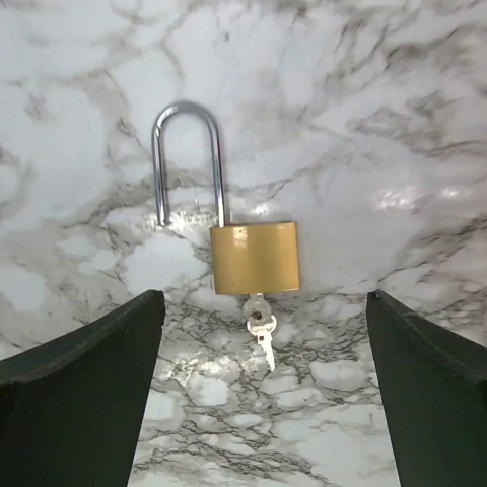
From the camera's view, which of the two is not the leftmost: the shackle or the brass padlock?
the brass padlock

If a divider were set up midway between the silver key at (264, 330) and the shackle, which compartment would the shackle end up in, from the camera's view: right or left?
left

